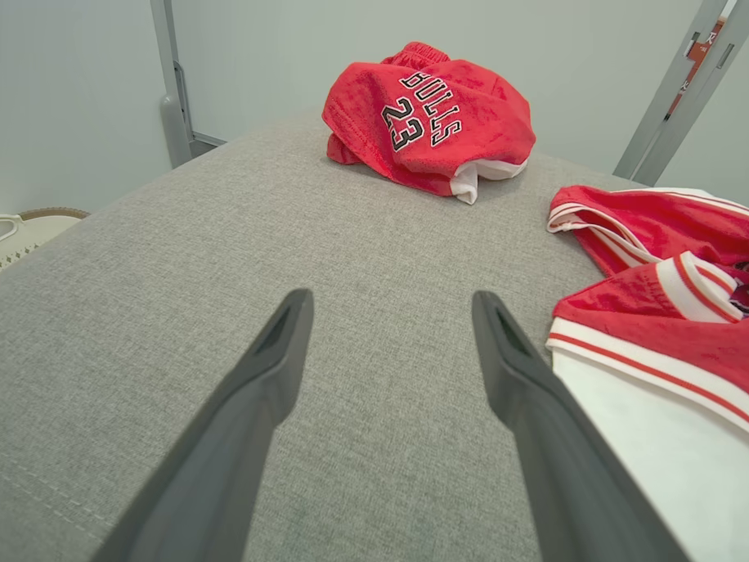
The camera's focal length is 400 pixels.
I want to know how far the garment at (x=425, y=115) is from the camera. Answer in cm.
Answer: 31.0
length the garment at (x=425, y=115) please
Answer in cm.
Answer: 16.9
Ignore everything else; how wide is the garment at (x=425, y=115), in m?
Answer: 0.115
